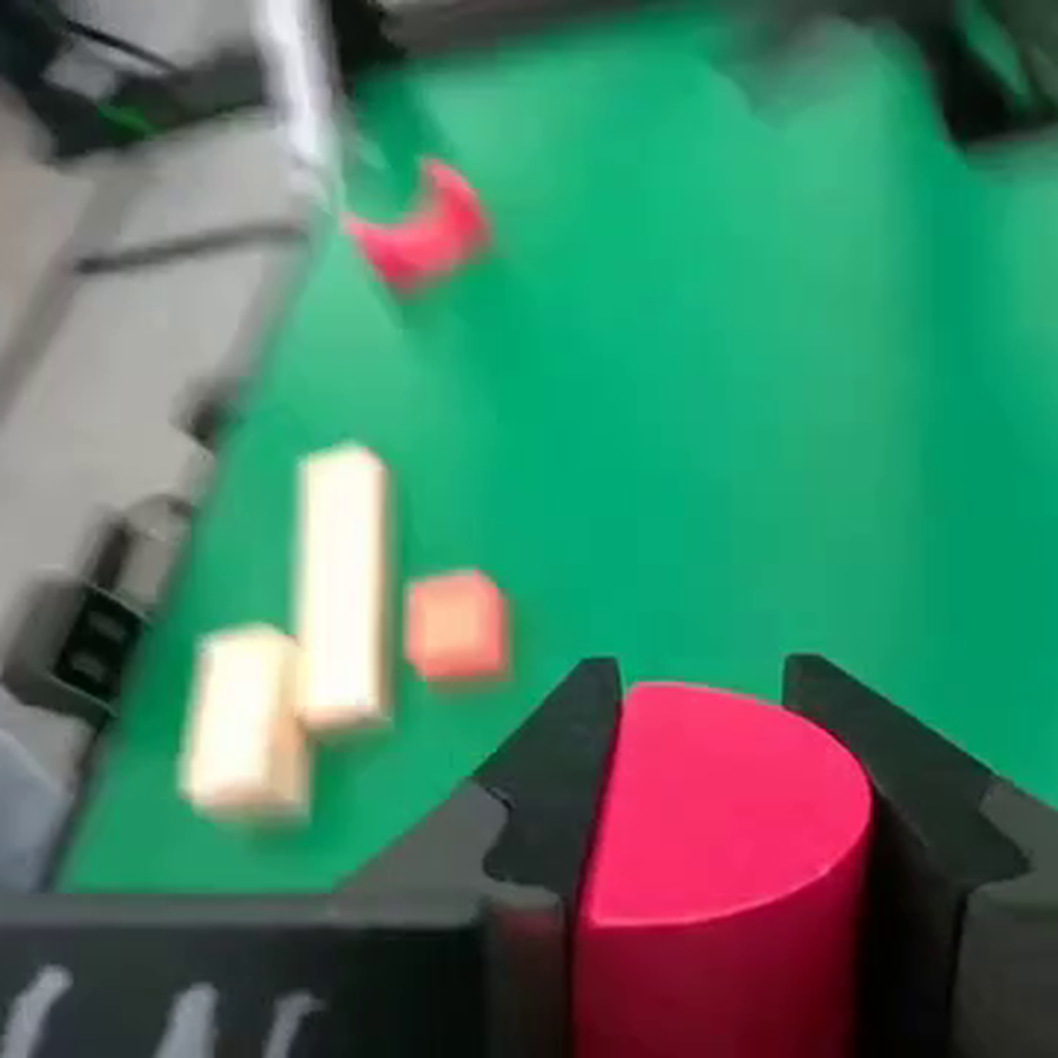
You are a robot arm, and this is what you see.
> What's the grasp width for the small red cube @ (451, 624)? No need to be exact.
4 centimeters, roughly.
> Depth of the red block @ (724, 833) from the viewer? No need to be exact.
It's 7 centimeters away.
> For this image, determine the depth of the small red cube @ (451, 624). No need to be exact.
The depth is 35 centimeters.
